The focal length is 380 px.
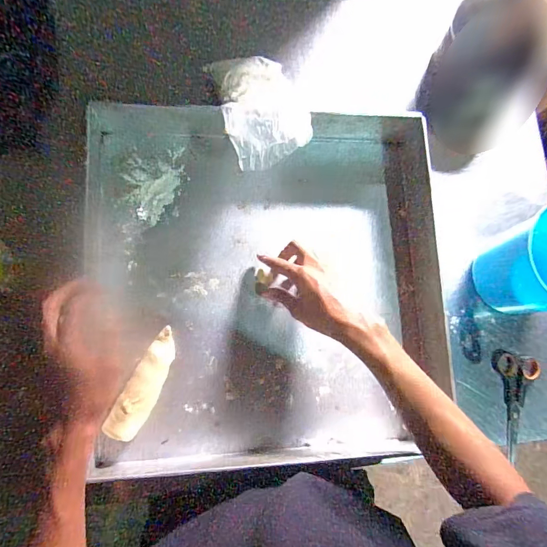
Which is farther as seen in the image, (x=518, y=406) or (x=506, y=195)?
(x=506, y=195)

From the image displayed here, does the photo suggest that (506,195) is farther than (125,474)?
Yes

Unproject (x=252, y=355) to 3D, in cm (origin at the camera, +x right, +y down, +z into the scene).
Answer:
(-2.9, 11.2, 50.5)

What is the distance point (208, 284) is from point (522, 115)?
57.1cm

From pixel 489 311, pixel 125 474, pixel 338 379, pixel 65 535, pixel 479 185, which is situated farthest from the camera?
pixel 479 185

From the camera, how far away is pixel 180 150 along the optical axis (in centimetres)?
55.1

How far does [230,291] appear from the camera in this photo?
51.9cm

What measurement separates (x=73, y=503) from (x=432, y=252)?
1.676 feet

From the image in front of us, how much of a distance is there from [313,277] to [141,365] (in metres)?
0.234

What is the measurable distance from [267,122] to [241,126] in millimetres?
34

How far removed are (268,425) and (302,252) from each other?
229 millimetres

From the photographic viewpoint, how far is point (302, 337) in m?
0.518

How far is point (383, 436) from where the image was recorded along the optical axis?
0.498 metres

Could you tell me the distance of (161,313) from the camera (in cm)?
49.8

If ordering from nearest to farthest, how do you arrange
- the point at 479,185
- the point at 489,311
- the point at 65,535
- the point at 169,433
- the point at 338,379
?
1. the point at 65,535
2. the point at 169,433
3. the point at 338,379
4. the point at 489,311
5. the point at 479,185

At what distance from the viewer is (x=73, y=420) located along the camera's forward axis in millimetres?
364

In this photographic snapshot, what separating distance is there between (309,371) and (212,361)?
0.436 ft

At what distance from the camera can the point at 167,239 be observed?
523 mm

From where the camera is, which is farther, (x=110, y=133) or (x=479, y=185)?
(x=479, y=185)

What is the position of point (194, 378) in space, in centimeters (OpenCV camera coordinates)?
(-10.5, 14.0, 49.0)

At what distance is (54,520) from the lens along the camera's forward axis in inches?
12.97

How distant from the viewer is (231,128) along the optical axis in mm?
470

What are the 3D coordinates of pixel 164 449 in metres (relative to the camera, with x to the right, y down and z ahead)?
(-0.138, 0.222, 0.456)
